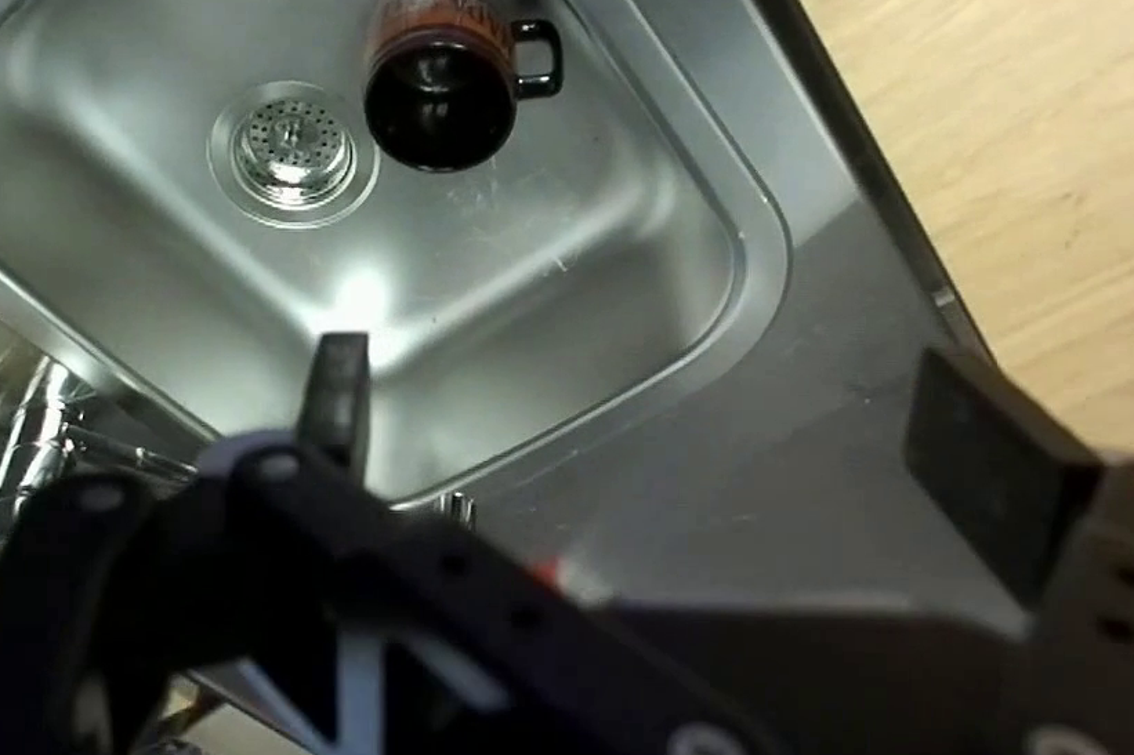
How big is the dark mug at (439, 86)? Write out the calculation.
Actual size ≈ 10.4 cm
Edges: (392, 156), (495, 5)
Size in pixels = √((495 − 392)² + (156 − 5)²) = 183 px
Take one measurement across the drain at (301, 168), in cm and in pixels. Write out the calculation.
Actual size ≈ 11.1 cm
Edges: (250, 92), (334, 218)
Size in pixels = √((334 − 250)² + (218 − 92)²) = 151 px
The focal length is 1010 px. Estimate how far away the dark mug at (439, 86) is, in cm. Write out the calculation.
Distance = focal length × actual size / size in pixels = 1010 × 10.4 / 183 = 57.4 cm
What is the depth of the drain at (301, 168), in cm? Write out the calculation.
Distance = focal length × actual size / size in pixels = 1010 × 11.1 / 151 = 74.2 cm
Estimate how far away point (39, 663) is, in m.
0.084
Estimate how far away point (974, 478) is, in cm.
14.2
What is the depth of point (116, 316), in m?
0.687
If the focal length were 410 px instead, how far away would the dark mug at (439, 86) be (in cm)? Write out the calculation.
Distance = focal length × actual size / size in pixels = 410 × 10.4 / 183 = 23.3 cm
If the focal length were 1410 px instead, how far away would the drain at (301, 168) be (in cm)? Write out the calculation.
Distance = focal length × actual size / size in pixels = 1410 × 11.1 / 151 = 103.6 cm
